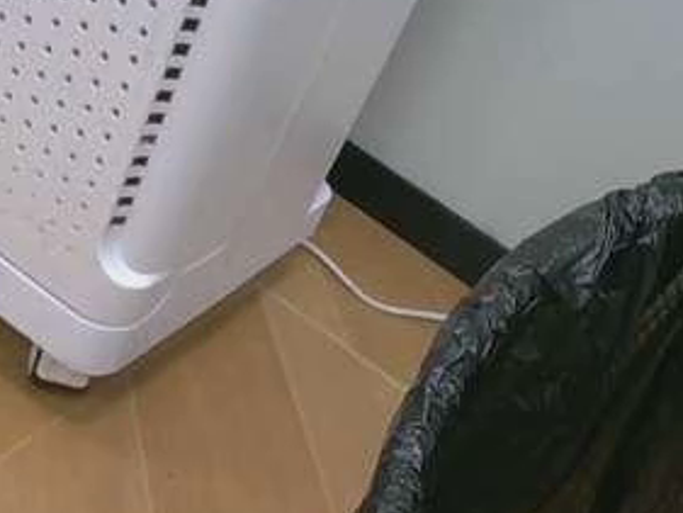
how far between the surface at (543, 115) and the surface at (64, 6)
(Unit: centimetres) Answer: 56.5
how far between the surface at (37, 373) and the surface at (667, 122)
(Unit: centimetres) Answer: 61.2
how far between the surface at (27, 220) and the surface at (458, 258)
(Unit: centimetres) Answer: 56.3
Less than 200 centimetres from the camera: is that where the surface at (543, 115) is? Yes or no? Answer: Yes.
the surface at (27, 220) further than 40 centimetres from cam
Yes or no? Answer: Yes.
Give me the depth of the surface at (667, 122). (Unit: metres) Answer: 0.912
